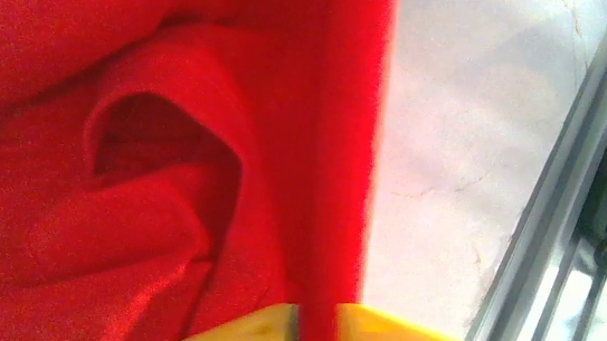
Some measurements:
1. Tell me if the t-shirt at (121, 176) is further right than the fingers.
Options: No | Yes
No
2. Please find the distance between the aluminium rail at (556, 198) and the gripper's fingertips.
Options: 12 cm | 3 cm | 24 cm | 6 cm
24 cm
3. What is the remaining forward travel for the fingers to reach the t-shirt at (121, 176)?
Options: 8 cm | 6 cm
8 cm
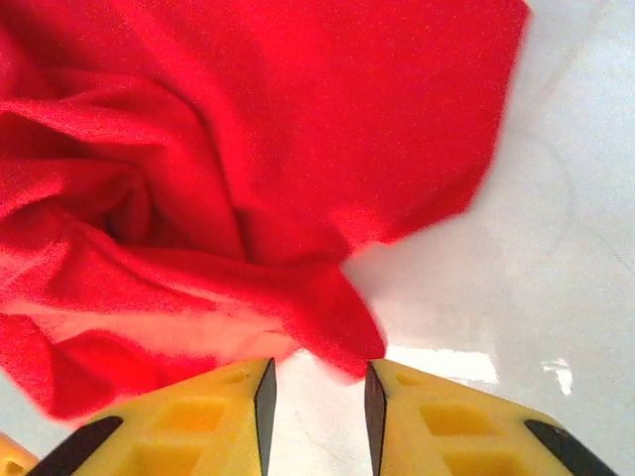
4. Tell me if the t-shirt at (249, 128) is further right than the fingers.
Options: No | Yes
No
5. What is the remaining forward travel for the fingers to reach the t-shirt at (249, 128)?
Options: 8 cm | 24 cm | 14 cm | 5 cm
8 cm
